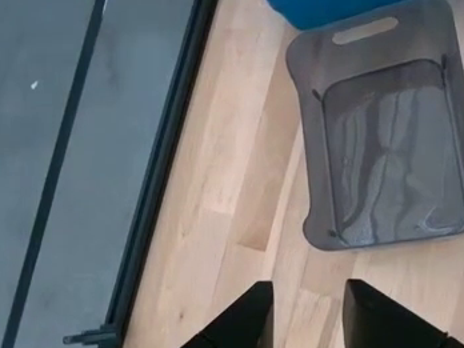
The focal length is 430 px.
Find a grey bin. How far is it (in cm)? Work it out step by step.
Location: (391, 146)
Edge pixels: (368, 14), (399, 242)
Apparent span = √((399 - 368)² + (242 - 14)²) = 230 px
Actual span ≈ 20.6 cm
Distance = focal length × actual span / apparent span = 430 × 20.6 / 230 = 38.5 cm
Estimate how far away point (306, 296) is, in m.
0.431
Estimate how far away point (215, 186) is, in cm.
49.2
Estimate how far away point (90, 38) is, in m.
1.924
